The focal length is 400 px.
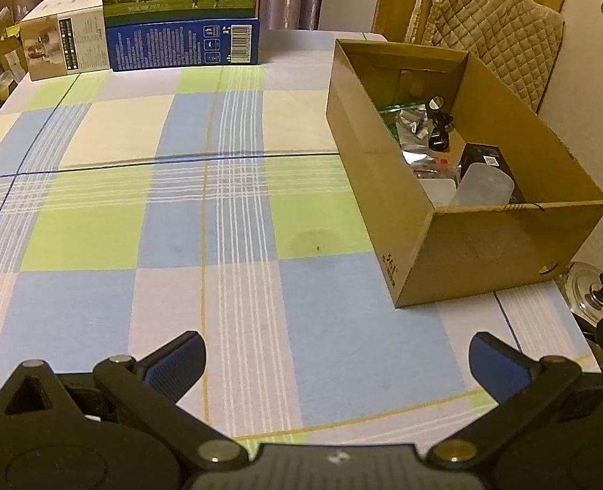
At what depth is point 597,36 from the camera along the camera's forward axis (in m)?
0.666

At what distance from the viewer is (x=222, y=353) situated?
1.092ft

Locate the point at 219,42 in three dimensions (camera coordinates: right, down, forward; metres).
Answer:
(-0.149, -0.350, 0.633)

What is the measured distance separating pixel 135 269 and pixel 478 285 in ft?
1.122

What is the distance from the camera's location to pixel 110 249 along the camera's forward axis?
15.57 inches

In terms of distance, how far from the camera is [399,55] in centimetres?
50.7

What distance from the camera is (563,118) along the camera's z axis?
0.841 meters

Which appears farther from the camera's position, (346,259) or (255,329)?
(346,259)

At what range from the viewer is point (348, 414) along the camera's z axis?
30.4 centimetres

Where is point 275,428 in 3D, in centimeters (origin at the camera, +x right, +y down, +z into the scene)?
(-2.2, 14.3, 29.3)

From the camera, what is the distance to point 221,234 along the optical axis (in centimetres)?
42.2

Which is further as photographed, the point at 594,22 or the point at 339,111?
the point at 594,22

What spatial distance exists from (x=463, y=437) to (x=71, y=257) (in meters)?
0.424

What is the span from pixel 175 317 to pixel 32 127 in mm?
447

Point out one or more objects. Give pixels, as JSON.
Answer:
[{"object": "clear plastic tub", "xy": [482, 185]}]

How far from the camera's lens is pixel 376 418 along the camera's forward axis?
0.992 feet

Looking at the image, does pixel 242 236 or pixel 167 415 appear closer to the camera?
pixel 167 415

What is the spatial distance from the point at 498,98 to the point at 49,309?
0.589 metres
